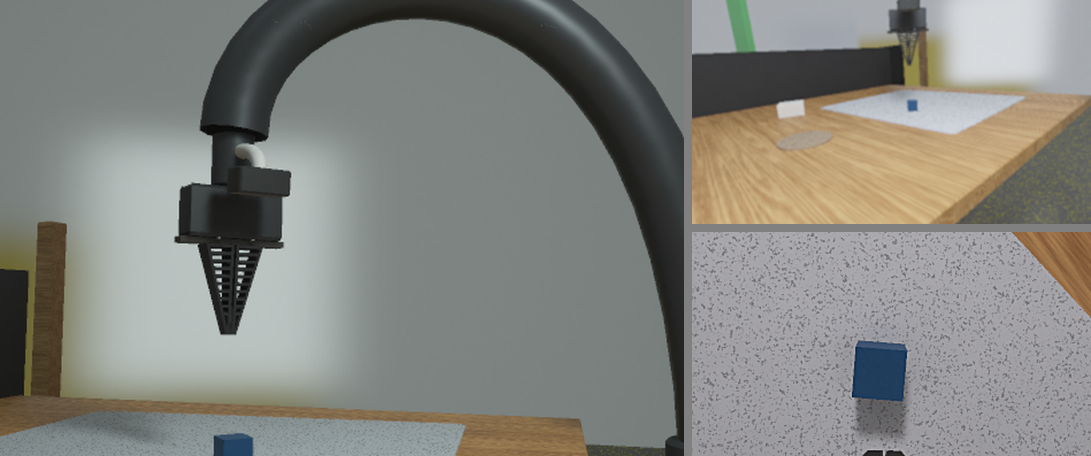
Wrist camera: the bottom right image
From the spot at pixel <962, 355>, how far is the block near <880, 370>? Answer: 5.7cm
Please tell me the depth of the block near <880, 370> as seen from the camera. Answer: 21.7cm
Between the spot at pixel <841, 242> and the spot at pixel <935, 236>, how far is it? Answer: 5.5cm
How far away from the viewer does the spot at pixel <696, 366> sit? Answer: 24.2cm
Compute the depth of the spot at pixel <833, 435> in camera coordinates. Answer: 25.0cm
how far away is the spot at pixel <962, 355> from the camera in this shot Answer: 24.6cm
Distance of the spot at pixel <908, 366> from the lens? Answer: 24.6cm
Could you check if the spot at pixel <841, 242> is closer to the camera than 30cm? (yes/no) Answer: yes
